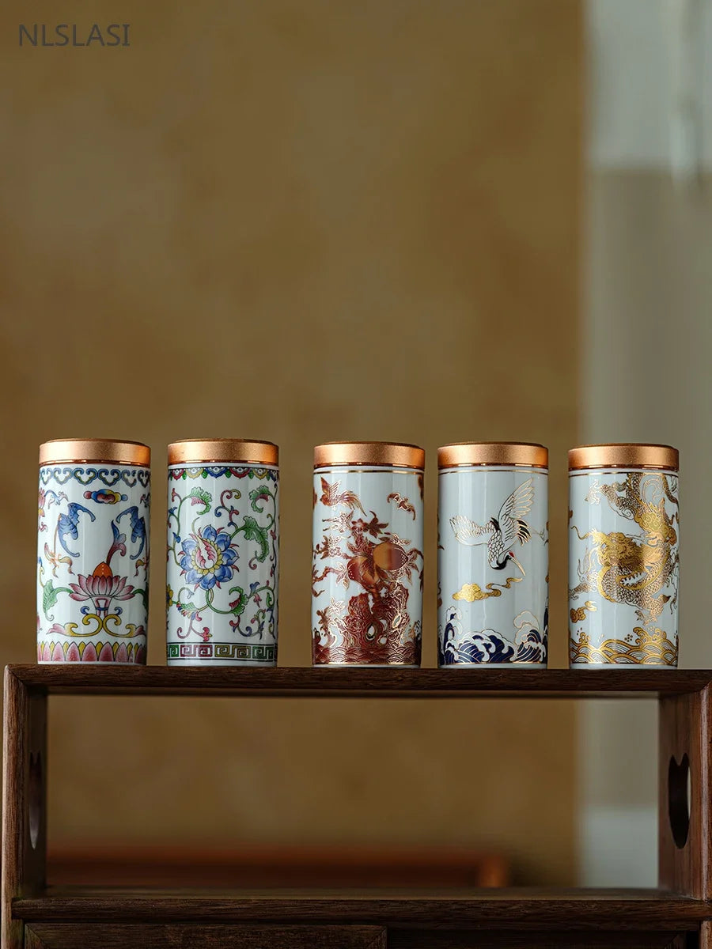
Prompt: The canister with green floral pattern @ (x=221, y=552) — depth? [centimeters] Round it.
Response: 89 centimeters

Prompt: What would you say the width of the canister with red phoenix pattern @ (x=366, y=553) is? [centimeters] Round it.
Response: 5 centimeters

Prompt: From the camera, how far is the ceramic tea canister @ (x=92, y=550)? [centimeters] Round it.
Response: 89 centimeters

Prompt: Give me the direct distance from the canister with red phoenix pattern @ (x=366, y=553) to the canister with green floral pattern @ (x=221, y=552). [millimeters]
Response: 71 millimeters

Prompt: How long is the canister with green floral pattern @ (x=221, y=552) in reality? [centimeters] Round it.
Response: 11 centimeters

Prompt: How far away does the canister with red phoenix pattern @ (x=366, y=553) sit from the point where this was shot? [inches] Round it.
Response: 35 inches

